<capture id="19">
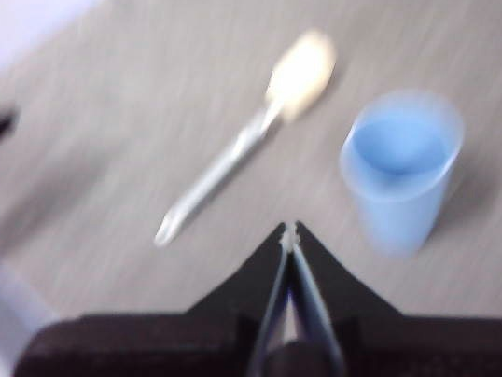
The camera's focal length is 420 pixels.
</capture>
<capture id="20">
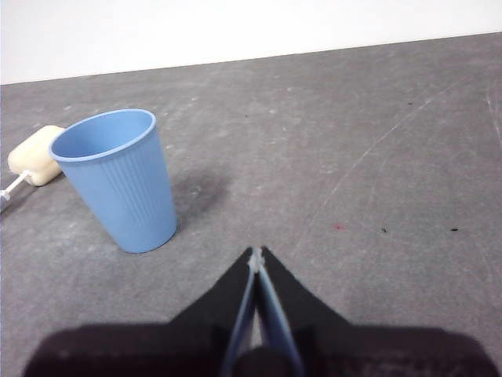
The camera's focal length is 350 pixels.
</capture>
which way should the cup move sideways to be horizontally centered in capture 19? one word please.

left

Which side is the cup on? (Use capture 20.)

left

